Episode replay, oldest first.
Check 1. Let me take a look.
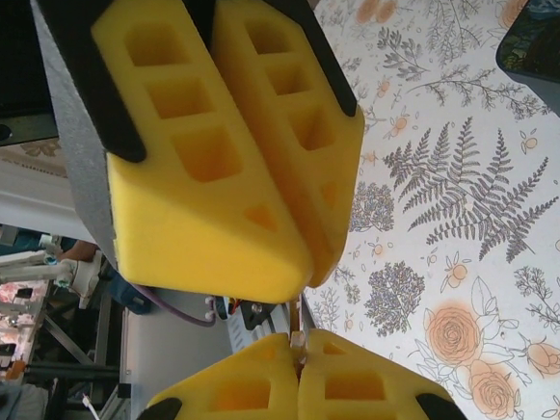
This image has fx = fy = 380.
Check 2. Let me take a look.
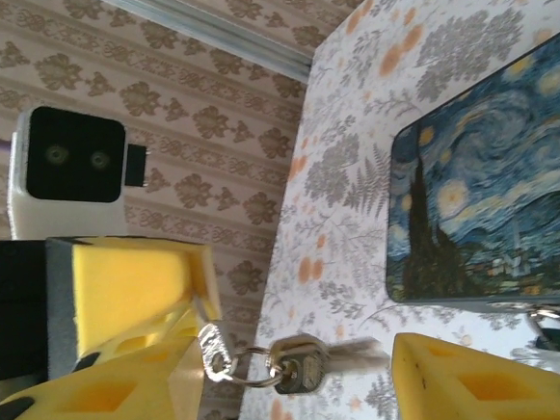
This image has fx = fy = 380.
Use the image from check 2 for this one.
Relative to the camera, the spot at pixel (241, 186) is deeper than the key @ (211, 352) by 25.8 inches.
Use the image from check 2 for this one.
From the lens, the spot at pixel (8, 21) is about 25.1 inches away.
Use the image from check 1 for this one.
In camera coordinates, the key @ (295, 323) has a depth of 3.5 inches.
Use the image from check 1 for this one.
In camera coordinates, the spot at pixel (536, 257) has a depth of 8.8 inches.
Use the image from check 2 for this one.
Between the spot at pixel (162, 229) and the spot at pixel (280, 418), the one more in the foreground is the spot at pixel (280, 418).
